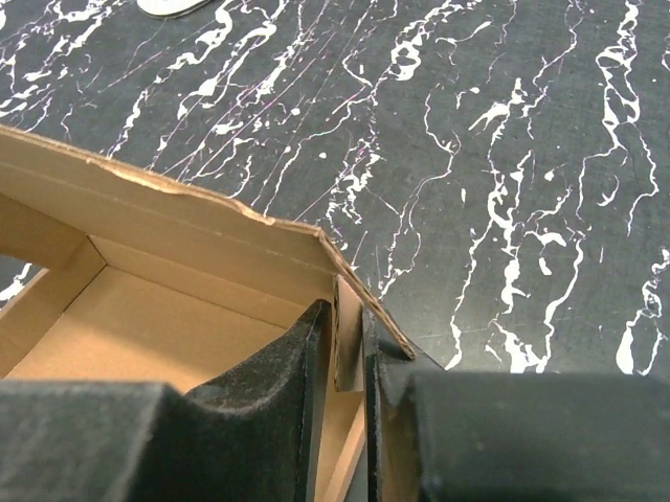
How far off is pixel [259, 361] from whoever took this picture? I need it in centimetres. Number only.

9.3

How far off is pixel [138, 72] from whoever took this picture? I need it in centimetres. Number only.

39.0

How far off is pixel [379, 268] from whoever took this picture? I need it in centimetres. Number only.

27.9

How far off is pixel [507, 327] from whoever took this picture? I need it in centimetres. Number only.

25.1

